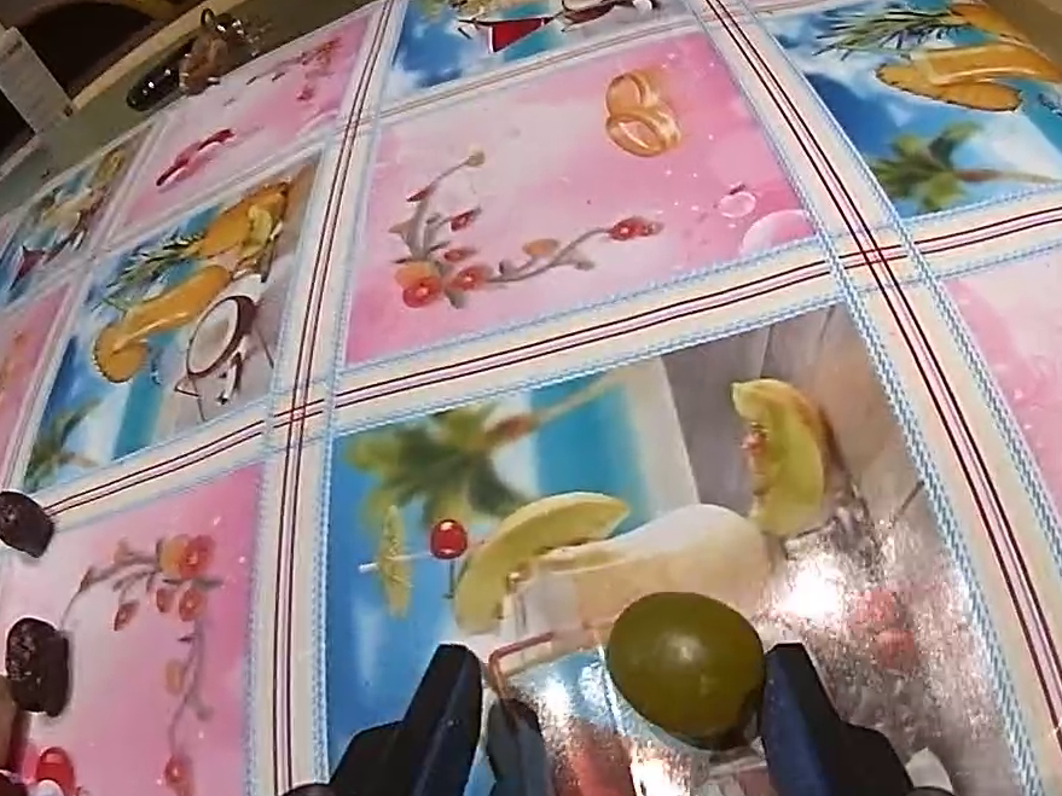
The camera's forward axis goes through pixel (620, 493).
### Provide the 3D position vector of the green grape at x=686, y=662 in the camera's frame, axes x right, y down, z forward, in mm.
(11, 29, 115)

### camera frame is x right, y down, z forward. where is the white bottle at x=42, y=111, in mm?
(-512, -329, 455)

